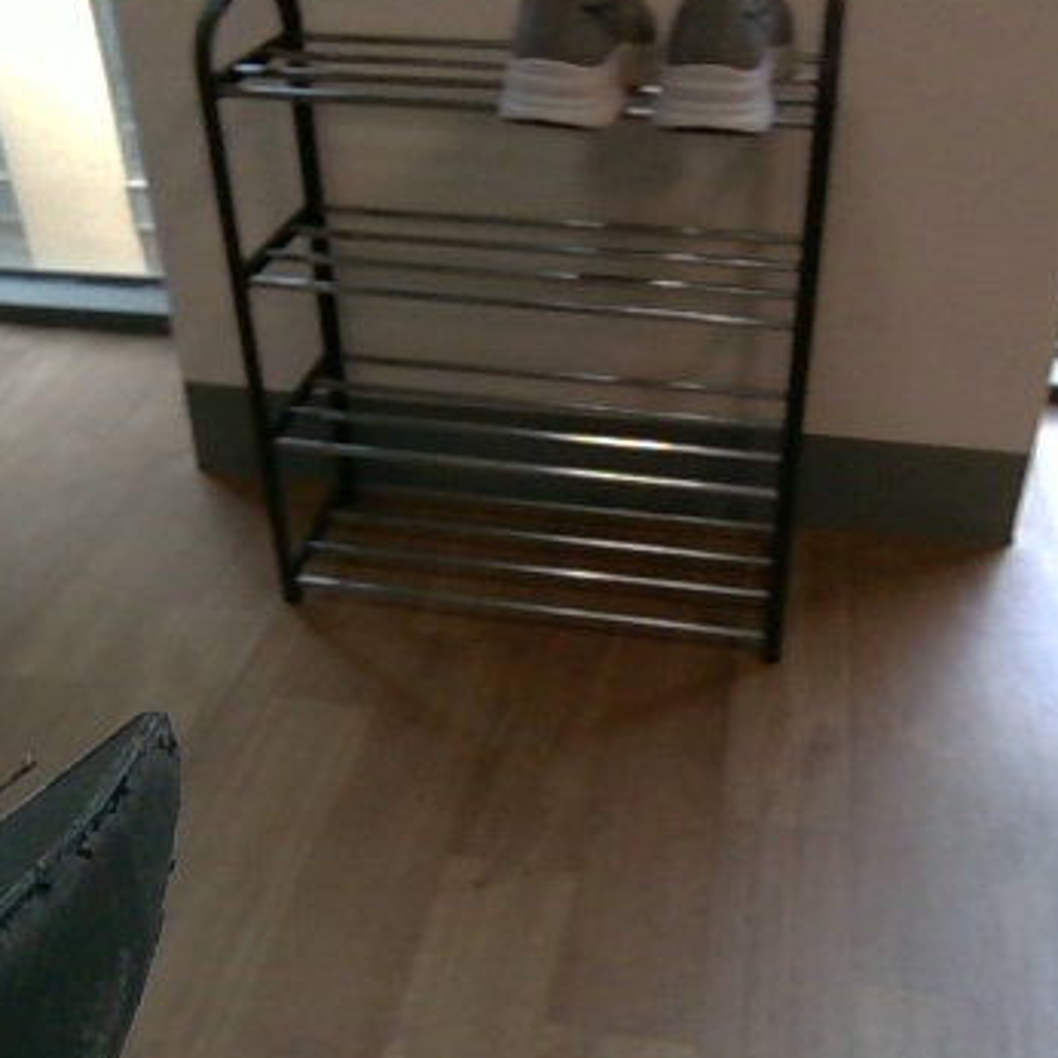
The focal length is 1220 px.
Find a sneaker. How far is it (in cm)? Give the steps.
Position in the image: (588, 38)
Endpoints: (517, 20), (653, 45)
Size in pixels = sqrt((653 - 517)^2 + (45 - 20)^2) = 138 px
True size: about 11.5 cm
Depth = focal length * true size / size in pixels = 1220 * 11.5 / 138 = 101.7 cm
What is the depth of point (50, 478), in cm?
132.5
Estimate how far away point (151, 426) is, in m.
1.423
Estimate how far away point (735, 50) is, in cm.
92.0
